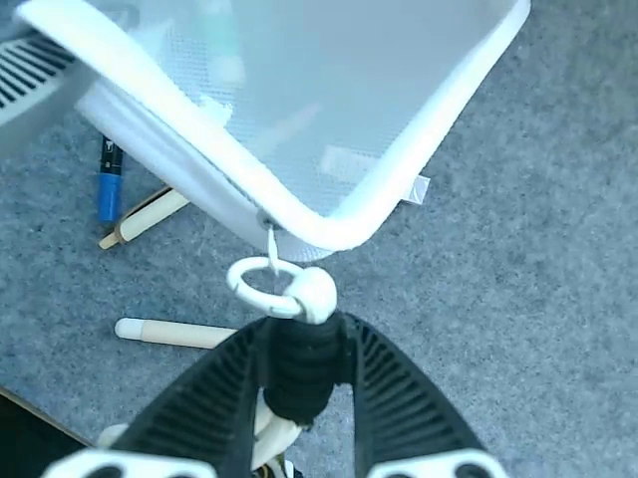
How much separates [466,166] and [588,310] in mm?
118

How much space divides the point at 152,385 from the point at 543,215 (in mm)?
248

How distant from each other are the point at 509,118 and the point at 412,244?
0.303 ft

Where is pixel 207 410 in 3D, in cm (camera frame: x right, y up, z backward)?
(-2.5, -3.4, -9.0)

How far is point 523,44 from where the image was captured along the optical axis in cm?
25.8

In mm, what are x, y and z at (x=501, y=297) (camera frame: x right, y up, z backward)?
(102, -35, -271)

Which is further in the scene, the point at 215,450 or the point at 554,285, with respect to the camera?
the point at 554,285

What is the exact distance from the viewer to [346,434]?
0.266 meters

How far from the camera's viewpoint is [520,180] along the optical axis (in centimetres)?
26.5

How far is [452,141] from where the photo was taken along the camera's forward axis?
0.259 metres

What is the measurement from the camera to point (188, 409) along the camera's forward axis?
0.291 feet

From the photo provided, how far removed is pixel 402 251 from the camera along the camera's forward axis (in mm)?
262

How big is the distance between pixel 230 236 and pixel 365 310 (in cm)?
8.8

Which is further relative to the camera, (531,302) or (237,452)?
(531,302)

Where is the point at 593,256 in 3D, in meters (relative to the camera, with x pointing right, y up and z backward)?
(0.159, -0.010, -0.274)

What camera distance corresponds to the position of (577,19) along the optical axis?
261 mm

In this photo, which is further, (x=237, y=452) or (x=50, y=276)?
(x=50, y=276)

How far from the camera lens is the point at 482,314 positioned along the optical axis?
0.270 meters

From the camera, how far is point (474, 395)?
10.79 inches

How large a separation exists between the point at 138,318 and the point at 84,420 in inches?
2.58

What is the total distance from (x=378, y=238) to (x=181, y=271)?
0.112 meters
